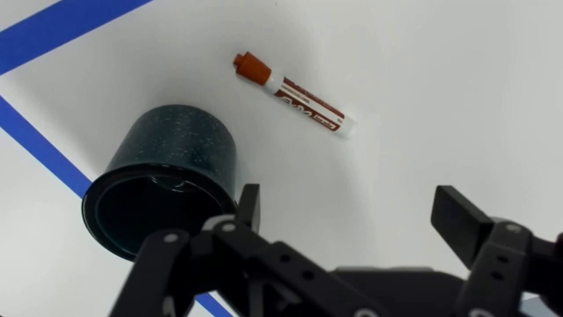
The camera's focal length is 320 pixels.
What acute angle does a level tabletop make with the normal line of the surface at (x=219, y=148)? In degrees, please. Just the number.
4
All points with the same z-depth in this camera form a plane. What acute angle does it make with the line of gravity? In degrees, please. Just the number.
54
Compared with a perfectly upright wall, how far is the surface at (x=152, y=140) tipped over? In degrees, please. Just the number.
2
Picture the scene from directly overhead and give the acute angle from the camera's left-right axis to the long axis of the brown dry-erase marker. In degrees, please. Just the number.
36
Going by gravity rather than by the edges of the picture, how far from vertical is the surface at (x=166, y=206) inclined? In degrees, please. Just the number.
1
